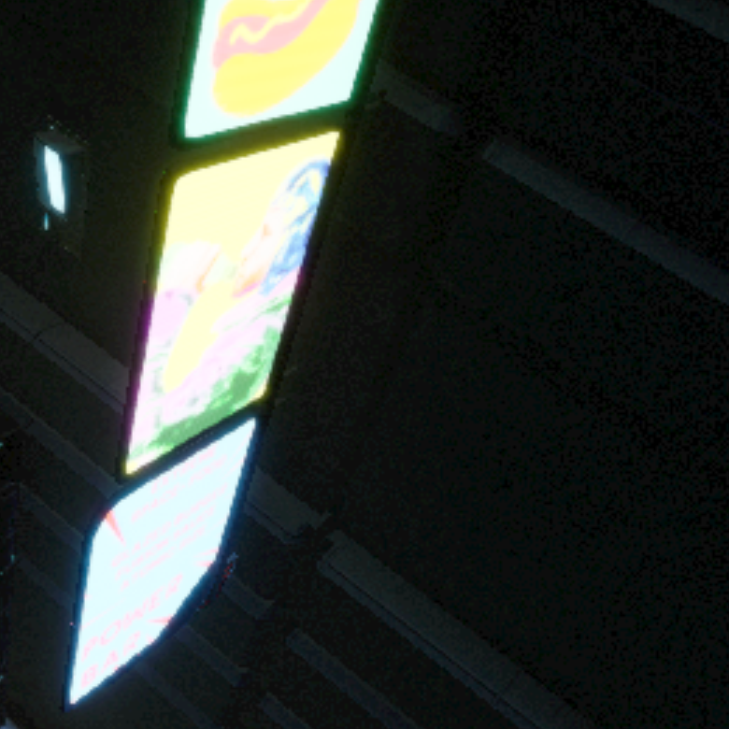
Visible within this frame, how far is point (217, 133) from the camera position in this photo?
12.2 feet

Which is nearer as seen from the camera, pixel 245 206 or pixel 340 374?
pixel 245 206

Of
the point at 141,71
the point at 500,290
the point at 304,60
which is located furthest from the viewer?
the point at 141,71

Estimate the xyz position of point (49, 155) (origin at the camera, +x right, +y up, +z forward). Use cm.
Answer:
(-215, 140, 636)

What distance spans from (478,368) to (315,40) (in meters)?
2.04

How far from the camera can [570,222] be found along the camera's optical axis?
4.33 m

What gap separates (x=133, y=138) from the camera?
20.0 feet

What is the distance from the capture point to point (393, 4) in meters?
4.23

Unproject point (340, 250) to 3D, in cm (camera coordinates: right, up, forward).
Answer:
(-14, 66, 544)

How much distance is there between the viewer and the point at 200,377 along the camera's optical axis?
186 inches

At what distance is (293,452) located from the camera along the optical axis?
20.7 ft

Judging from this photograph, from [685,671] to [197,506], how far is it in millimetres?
3125

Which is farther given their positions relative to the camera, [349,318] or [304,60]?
[349,318]

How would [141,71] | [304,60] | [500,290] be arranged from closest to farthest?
[304,60], [500,290], [141,71]

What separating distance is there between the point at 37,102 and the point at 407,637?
14.8 feet

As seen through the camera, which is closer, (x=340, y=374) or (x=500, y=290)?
(x=500, y=290)

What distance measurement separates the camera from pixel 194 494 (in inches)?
216

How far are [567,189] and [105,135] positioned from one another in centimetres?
337

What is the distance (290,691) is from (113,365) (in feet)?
9.74

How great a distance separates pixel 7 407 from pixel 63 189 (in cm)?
240

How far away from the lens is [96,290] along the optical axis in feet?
22.6

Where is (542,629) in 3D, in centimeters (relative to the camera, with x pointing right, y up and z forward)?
(114, -171, 559)

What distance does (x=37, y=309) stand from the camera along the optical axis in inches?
295
